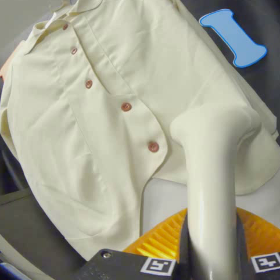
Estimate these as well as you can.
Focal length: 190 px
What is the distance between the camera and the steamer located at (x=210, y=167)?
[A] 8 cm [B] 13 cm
[B]
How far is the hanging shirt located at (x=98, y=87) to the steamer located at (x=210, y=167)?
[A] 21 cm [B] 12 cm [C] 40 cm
[A]
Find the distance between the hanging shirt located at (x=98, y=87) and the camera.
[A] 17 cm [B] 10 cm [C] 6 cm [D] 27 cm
[D]
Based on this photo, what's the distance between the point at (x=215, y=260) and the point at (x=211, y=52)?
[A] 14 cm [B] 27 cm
[B]
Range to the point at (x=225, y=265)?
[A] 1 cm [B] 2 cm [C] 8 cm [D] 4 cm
[C]
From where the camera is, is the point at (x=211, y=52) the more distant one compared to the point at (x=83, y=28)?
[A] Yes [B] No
[B]
